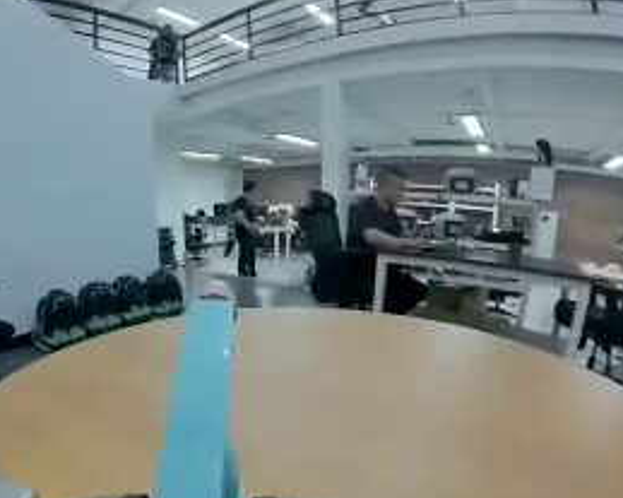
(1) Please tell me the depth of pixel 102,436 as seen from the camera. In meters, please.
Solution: It's about 0.30 m away.
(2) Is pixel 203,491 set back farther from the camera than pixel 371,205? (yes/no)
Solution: No.
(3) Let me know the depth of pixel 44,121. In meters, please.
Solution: The depth is 2.20 m.
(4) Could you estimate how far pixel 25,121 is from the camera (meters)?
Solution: 2.05 m, roughly.
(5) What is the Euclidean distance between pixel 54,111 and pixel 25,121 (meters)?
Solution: They're about 0.27 m apart.
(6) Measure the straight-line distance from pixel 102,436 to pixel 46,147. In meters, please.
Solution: Roughly 2.73 m.
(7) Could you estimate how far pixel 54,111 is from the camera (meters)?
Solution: Close to 2.28 m.
